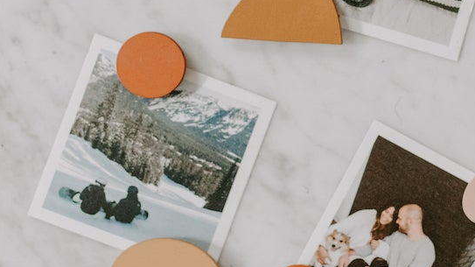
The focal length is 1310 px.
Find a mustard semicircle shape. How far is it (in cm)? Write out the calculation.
Location: (286, 13)
Edges: (228, 17), (337, 11)
Size in the image = √((337 − 228)² + (17 − 11)²) = 109 px
Real size ≈ 4.8 cm
Depth = focal length × real size ÷ size in the image = 1310 × 4.8 ÷ 109 = 57.7 cm
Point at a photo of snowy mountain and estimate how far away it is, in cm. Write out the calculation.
Location: (150, 158)
Edges: (43, 177), (260, 143)
Size in the image = √((260 − 43)² + (177 − 143)²) = 220 px
Real size ≈ 9.9 cm
Depth = focal length × real size ÷ size in the image = 1310 × 9.9 ÷ 220 = 59.0 cm
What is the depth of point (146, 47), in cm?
58.3
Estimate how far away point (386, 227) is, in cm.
58.6
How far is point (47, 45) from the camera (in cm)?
59.1
